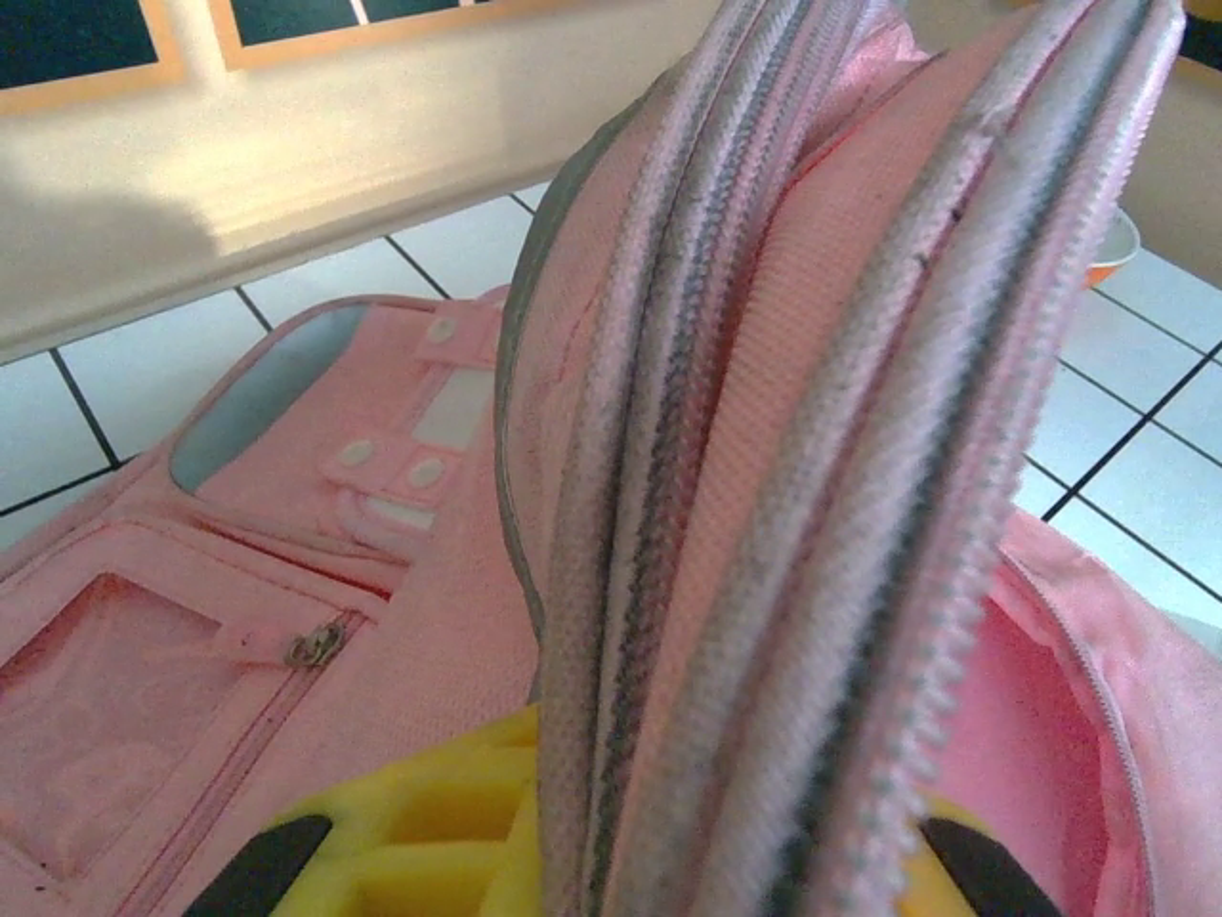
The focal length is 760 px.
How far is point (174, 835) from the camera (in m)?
0.242
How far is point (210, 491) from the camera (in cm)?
33.1
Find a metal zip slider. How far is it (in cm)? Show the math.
Position in the image: (312, 650)
Edge pixels: (285, 663), (344, 636)
Size in the image = √((344 - 285)² + (663 - 636)²) = 65 px
True size ≈ 2.3 cm
Depth = focal length × true size / size in the image = 760 × 2.3 / 65 = 26.9 cm
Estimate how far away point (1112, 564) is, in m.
0.390
